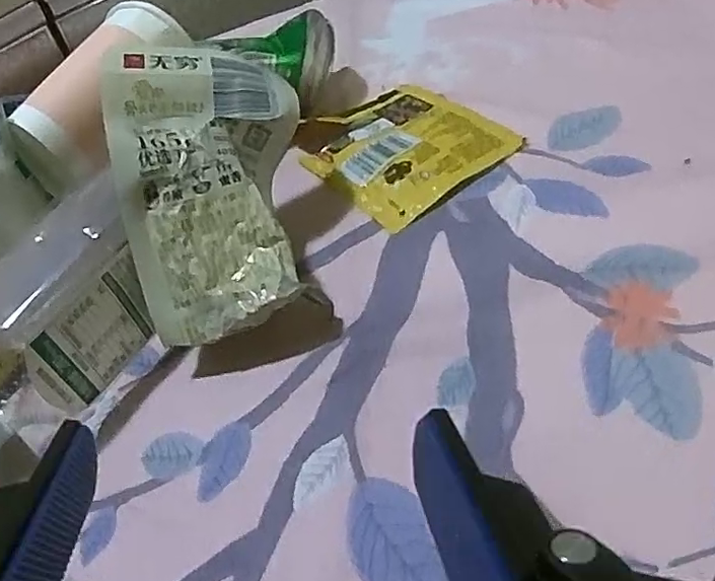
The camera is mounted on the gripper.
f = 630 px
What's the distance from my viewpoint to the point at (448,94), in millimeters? 312
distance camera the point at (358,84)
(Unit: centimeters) 34.5
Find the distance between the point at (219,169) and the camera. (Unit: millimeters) 211
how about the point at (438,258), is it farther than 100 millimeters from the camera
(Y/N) Y
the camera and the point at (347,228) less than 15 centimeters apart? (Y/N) N
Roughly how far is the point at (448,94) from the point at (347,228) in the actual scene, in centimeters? 10.6
